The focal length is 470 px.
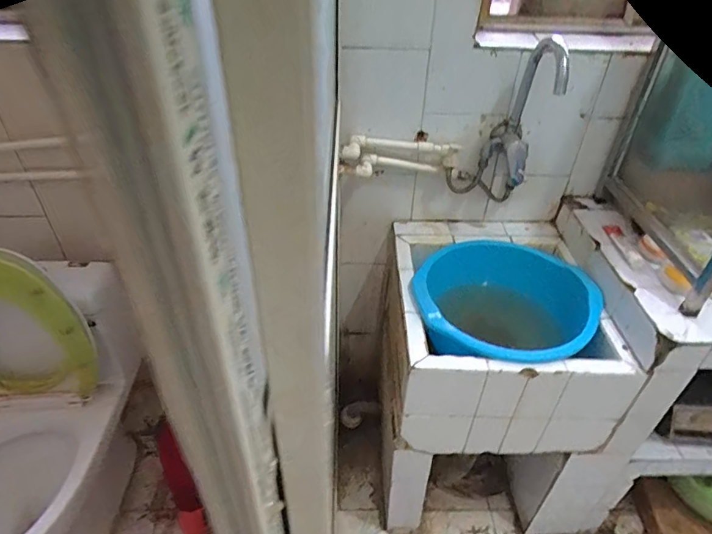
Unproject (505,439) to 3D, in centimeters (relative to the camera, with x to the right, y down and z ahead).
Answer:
(35.1, 40.6, 109.6)

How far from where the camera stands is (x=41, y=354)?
1.208 meters

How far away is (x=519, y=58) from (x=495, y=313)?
611 mm

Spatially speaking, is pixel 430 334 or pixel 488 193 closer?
pixel 430 334

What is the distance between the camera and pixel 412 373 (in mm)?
943

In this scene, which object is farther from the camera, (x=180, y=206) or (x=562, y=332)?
(x=562, y=332)

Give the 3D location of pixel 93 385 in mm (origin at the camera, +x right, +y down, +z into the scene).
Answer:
(-720, 325, 1277)

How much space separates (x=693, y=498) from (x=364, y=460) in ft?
3.340

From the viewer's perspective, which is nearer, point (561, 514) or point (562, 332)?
point (562, 332)

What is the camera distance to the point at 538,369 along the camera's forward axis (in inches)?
37.23

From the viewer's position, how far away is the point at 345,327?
65.64 inches

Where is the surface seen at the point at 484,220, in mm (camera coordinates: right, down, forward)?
(374, -135, 1357)

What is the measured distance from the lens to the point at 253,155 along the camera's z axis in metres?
0.250

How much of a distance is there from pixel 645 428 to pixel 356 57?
104.1 cm

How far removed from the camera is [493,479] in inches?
61.20

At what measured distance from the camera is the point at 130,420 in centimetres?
176.8

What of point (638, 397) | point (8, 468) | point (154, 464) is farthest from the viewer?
point (154, 464)

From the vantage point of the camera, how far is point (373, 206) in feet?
4.336

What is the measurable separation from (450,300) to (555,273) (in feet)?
0.853

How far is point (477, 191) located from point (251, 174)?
3.690 ft

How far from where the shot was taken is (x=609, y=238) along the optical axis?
114.3 centimetres

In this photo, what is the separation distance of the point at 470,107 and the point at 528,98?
14.3 centimetres

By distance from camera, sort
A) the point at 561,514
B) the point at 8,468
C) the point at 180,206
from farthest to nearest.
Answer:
the point at 561,514 → the point at 8,468 → the point at 180,206
